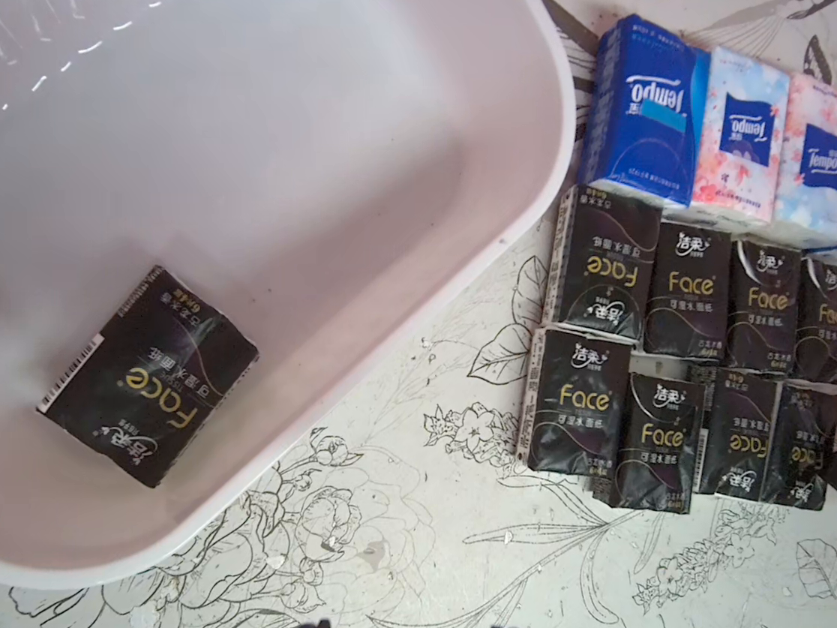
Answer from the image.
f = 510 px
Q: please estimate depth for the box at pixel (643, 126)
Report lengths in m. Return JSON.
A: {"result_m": 0.231}
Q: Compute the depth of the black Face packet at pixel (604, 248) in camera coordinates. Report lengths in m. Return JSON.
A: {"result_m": 0.235}
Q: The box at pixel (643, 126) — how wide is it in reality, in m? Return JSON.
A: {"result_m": 0.053}
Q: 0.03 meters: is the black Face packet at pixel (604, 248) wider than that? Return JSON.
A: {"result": true}
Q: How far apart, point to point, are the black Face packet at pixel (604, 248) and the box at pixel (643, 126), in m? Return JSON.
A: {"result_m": 0.054}
